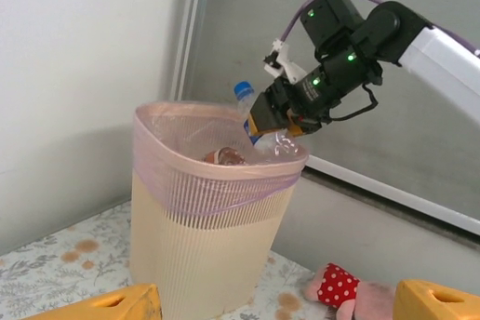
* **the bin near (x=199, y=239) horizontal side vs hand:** left
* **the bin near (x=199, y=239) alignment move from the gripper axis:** 103 millimetres to the left and 240 millimetres down
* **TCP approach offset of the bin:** 343 millimetres
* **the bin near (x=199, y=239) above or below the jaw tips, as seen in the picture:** above
